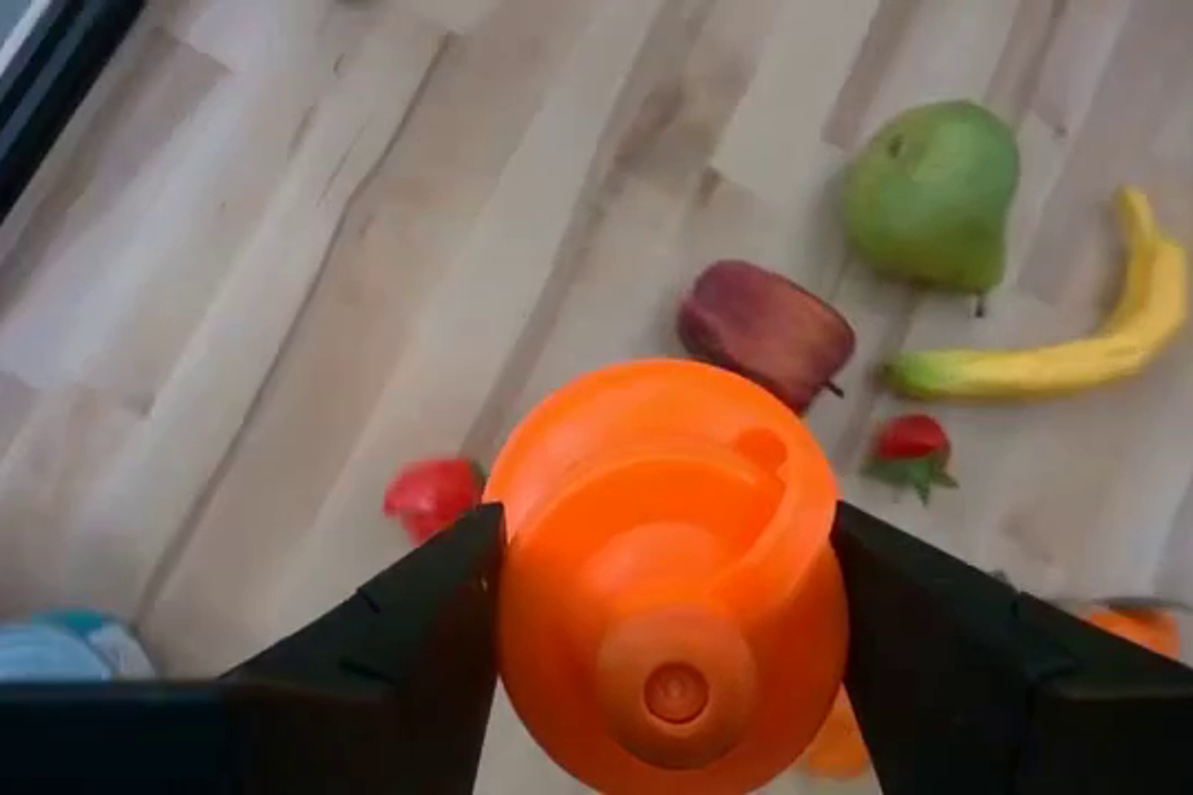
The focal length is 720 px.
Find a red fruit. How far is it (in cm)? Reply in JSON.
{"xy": [436, 486], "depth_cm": 29.7}
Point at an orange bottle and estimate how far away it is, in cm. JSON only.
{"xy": [672, 599], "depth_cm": 7.8}
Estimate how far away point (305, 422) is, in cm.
32.8
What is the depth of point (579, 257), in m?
0.352
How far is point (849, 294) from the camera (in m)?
0.368
